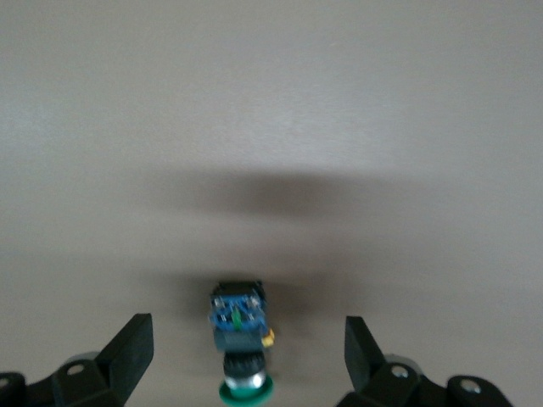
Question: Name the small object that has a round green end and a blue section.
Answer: A push-button switch

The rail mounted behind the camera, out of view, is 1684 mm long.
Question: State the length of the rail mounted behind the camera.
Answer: 1684 mm

Question: Taking depth into account, what's the distance between the spot at pixel 299,206 and the button located at 240,339 in millimeters? Use a full sentence.
Answer: Measured point to point, the spot at pixel 299,206 and the button located at 240,339 are 96 mm apart.

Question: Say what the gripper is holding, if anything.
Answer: Nothing, its jaws are open

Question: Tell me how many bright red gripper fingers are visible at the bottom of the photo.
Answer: Two gripper fingers are visible, but they are black, not bright red.

Question: Determine whether the spot at pixel 260,131 is positioned at a distance of less than 340 mm from the camera. Answer yes or no.
Answer: yes

Question: depth from camera for the spot at pixel 204,275
Measure in millimeters. Use a full sentence.
Answer: The depth of the spot at pixel 204,275 is 240 mm.

